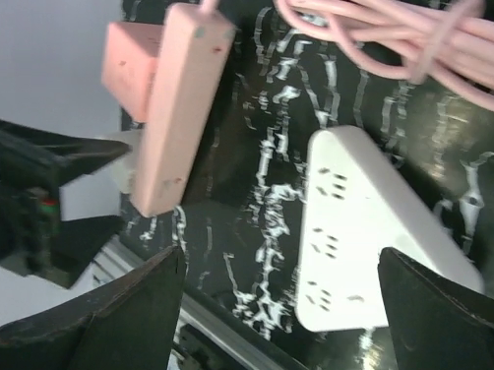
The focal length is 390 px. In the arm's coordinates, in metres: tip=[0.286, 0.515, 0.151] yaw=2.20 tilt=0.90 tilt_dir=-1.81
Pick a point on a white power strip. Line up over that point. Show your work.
White power strip: pixel (362, 210)
Spot straight below the gripper: (386, 211)
Gap right in the picture ~ -0.016 m
Gap up in the picture ~ -0.002 m
Picture right, in the arm's axes = (cos(yaw), sin(yaw)) = (cos(2.20), sin(2.20)) = (-0.589, 0.808)
Picture up, in the arm's axes = (-sin(yaw), cos(yaw)) = (-0.808, -0.589)
Move = gap right * picture right + gap up * picture up = -0.016 * (-0.589, 0.808) + (-0.002) * (-0.808, -0.589) = (0.011, -0.012) m
New position = tip + move = (0.286, 0.515) + (0.011, -0.012) = (0.297, 0.503) m
Length of the move = sqrt(0.011**2 + (-0.012)**2) = 0.016 m
Lined up before the move (within 0.02 m)? 0.016 < 0.02, so yes
